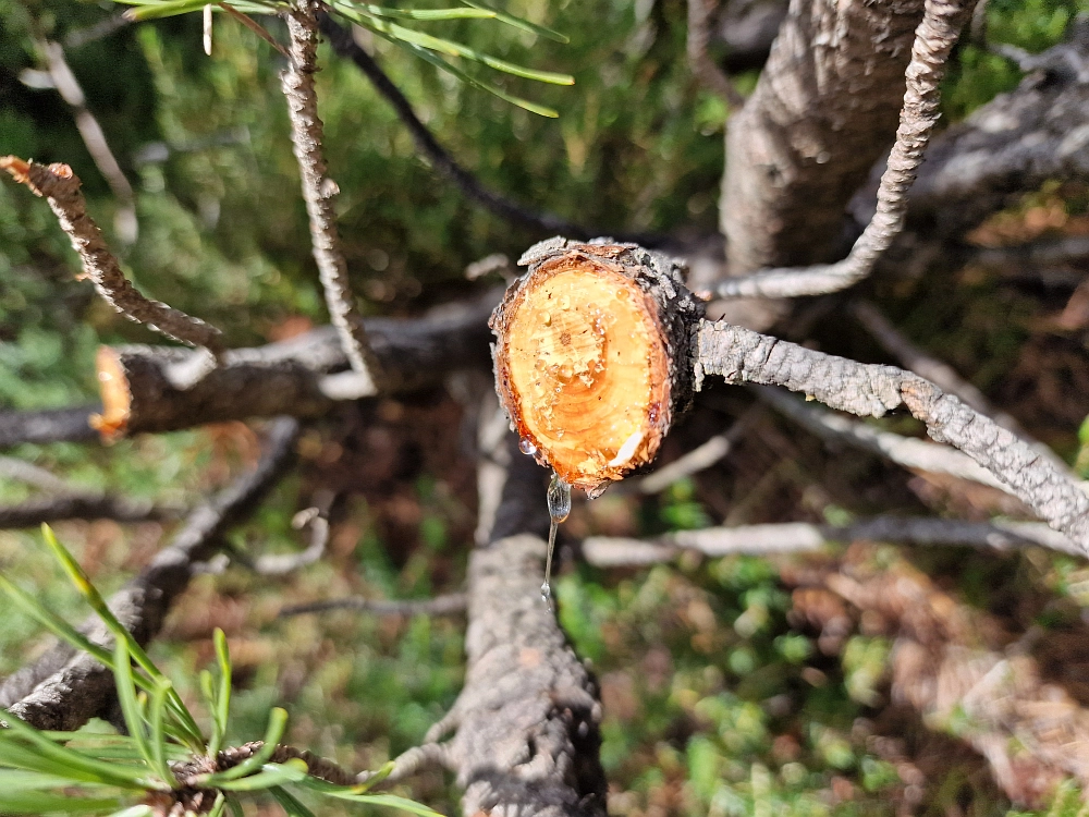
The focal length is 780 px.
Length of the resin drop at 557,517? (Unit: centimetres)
2.4

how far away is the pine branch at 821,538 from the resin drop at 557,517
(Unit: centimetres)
7.7

